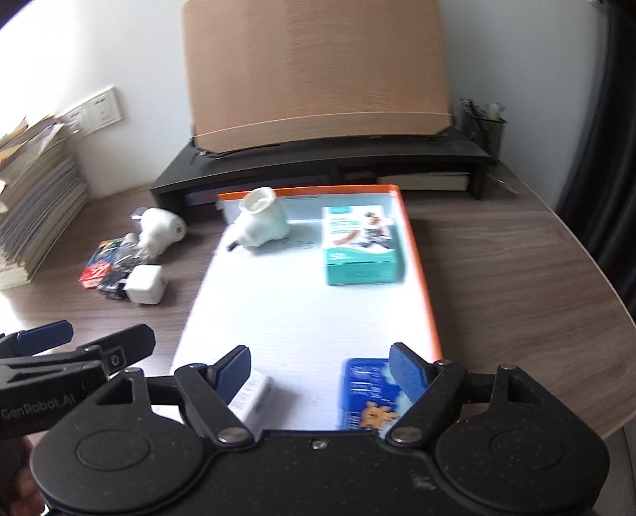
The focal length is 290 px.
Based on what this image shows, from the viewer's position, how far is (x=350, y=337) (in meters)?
0.256

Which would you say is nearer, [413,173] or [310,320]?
[310,320]

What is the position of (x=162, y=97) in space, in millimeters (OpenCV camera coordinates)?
(-305, -351, 437)

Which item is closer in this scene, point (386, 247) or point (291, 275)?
point (386, 247)

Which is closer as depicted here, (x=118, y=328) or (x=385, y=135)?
(x=118, y=328)

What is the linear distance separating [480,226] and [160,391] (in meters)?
0.395

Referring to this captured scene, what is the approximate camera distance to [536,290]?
268 mm

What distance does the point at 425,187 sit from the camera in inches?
16.03

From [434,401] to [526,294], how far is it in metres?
0.281

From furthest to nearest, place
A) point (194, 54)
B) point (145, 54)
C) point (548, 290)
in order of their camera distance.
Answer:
point (145, 54) → point (194, 54) → point (548, 290)

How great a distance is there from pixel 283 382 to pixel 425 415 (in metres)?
0.185

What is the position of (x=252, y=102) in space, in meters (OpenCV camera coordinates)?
(-0.095, -0.250, 0.360)

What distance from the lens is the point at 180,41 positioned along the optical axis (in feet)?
1.191

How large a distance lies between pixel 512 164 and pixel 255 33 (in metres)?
0.618

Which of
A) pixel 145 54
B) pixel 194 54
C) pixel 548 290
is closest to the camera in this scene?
pixel 548 290

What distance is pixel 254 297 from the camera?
297mm

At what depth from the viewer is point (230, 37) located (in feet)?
0.995

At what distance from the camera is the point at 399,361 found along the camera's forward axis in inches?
4.67

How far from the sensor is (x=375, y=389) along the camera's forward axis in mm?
186

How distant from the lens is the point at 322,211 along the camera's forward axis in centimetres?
36.5

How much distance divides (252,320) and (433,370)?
0.213 meters

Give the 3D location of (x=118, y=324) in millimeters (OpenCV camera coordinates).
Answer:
(-235, 54, 287)

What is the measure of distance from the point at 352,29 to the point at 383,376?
43.1 cm
